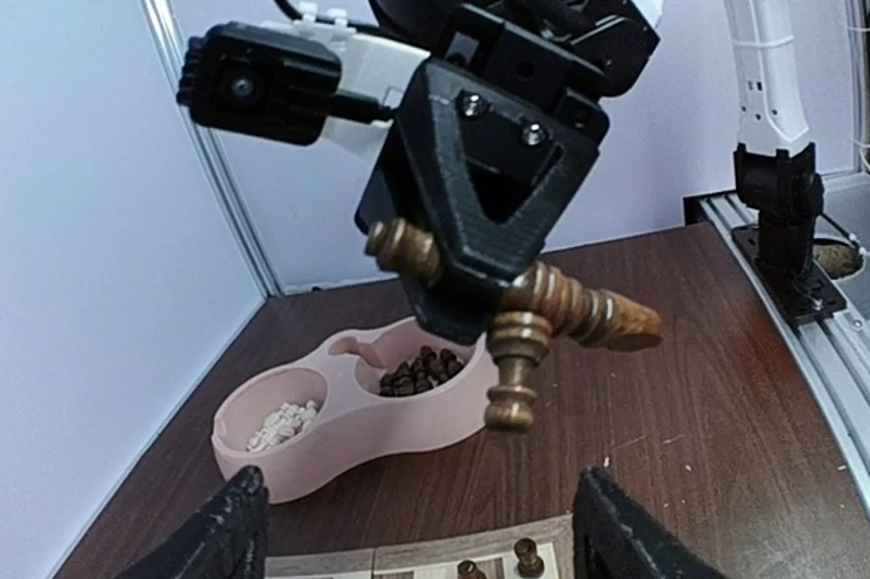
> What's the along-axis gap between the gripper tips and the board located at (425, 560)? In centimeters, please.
10.9
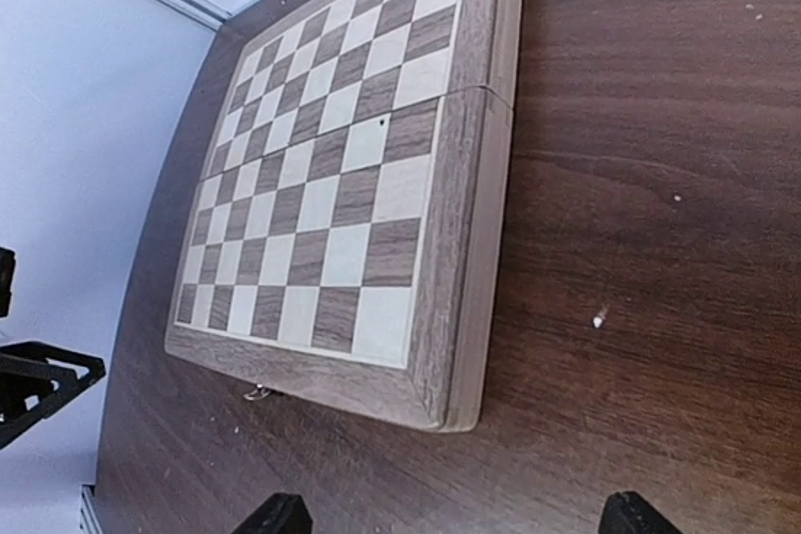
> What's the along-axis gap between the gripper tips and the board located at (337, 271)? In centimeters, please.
14.8
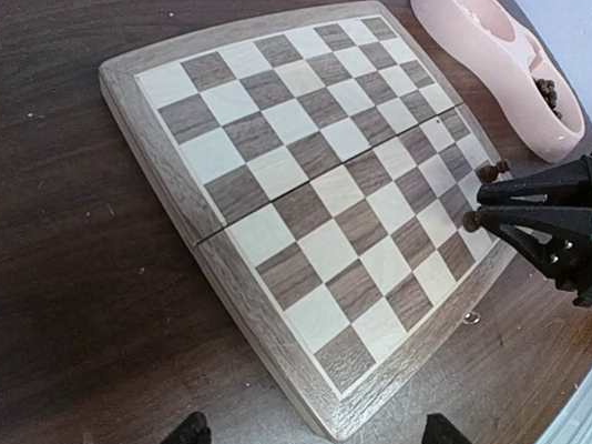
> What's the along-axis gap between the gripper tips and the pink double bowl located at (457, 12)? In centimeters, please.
37.8
